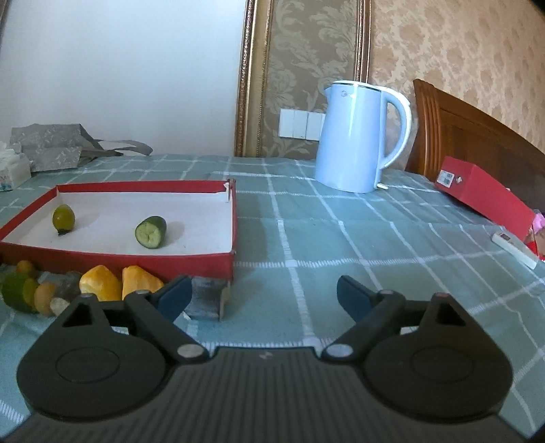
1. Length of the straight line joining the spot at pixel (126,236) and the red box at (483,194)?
28.0 inches
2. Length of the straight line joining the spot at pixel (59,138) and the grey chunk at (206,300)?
25.0 inches
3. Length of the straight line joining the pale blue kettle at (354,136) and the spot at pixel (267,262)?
13.7 inches
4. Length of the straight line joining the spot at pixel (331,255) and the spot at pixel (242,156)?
21.5 inches
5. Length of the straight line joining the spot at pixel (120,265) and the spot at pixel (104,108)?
31.9 inches
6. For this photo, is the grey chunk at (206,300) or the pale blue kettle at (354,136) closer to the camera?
the grey chunk
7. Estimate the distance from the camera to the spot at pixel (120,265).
7.7 inches
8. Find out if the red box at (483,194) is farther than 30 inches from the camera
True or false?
false
